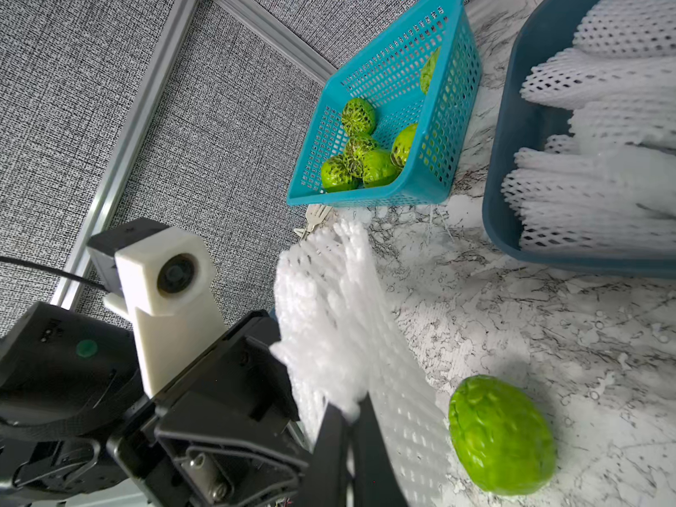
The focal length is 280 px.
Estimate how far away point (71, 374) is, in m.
0.158
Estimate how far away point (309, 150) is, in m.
0.594
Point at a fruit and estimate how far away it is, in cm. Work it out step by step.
Location: (502, 439)
Edges: (459, 459), (538, 412)
Size in the image = √((538 − 459)² + (459 − 412)²) = 92 px
Real size ≈ 6.6 cm
Distance = focal length × real size ÷ size in the image = 280 × 6.6 ÷ 92 = 20.1 cm
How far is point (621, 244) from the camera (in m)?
0.178
